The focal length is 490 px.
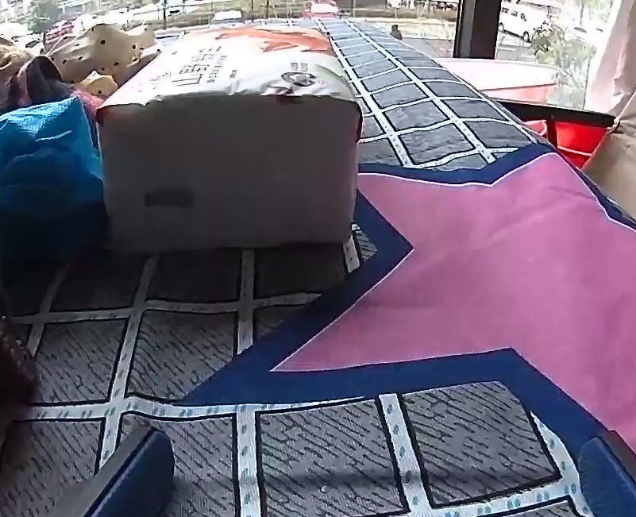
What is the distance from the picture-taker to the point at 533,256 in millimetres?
172

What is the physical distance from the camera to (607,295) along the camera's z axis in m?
0.150

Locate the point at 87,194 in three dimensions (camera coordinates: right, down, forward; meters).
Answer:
(-0.088, -0.025, 0.171)

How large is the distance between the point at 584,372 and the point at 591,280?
4.5cm

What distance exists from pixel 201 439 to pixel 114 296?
76 mm

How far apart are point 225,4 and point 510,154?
1.110 metres

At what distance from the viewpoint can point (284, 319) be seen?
0.526 ft

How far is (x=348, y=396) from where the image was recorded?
0.432ft

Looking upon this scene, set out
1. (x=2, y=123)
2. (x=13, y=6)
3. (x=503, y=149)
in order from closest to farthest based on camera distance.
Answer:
1. (x=2, y=123)
2. (x=503, y=149)
3. (x=13, y=6)

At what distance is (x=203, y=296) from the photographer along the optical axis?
0.562 ft

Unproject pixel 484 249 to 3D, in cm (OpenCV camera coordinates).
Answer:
(6.3, -0.4, 18.0)

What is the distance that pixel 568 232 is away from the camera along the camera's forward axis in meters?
0.180

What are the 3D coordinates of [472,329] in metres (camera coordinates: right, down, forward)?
(0.049, 0.022, 0.148)

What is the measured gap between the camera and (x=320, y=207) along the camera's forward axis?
7.32 inches

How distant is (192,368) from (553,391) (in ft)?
0.349

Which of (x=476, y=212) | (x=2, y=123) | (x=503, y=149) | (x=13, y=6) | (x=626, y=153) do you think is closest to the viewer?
(x=2, y=123)

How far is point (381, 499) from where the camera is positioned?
104 mm

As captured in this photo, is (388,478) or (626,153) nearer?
(388,478)

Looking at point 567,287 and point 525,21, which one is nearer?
point 567,287

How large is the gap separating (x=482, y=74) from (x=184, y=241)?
786 mm

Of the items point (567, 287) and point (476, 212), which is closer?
point (567, 287)

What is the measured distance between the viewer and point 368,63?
1.372 ft

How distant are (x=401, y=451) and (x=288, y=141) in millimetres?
110
